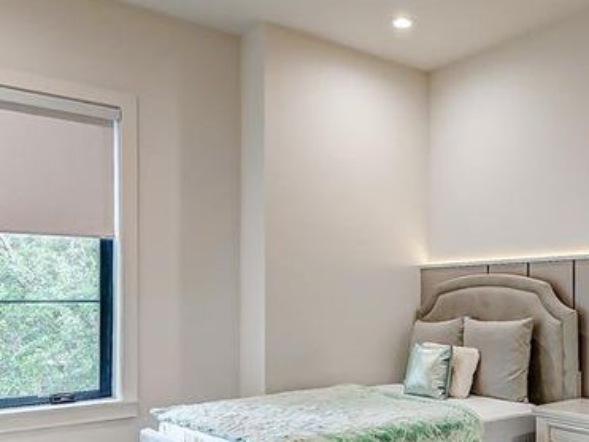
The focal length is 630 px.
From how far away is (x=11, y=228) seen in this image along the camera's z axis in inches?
155

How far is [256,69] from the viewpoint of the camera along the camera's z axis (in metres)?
4.58

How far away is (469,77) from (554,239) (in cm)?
151

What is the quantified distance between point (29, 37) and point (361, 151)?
211 cm

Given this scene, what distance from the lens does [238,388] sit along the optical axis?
448 cm

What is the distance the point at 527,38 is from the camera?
4303 millimetres

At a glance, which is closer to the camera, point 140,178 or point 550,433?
point 550,433

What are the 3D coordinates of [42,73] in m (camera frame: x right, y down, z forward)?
(-1.35, -0.79, 4.12)

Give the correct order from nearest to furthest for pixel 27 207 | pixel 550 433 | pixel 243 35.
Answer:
pixel 550 433
pixel 27 207
pixel 243 35

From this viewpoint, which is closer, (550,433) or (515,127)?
(550,433)

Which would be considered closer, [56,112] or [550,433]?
[550,433]

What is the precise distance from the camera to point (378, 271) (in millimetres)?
4773

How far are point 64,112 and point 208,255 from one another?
3.84 feet

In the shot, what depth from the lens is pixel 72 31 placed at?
13.9 ft

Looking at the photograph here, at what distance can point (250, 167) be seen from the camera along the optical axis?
458 centimetres

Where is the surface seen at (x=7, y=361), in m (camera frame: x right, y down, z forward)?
(-1.56, 0.82, 3.94)

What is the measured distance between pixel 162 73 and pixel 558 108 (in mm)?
2573

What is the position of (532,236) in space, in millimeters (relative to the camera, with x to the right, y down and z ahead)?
(1629, 94, 4096)

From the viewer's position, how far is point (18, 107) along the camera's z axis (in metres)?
4.06

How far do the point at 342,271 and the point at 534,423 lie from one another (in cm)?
179

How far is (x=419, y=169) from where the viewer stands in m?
5.07

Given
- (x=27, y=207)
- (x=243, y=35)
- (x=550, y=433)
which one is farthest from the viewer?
(x=243, y=35)

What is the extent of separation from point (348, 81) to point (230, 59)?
82 cm
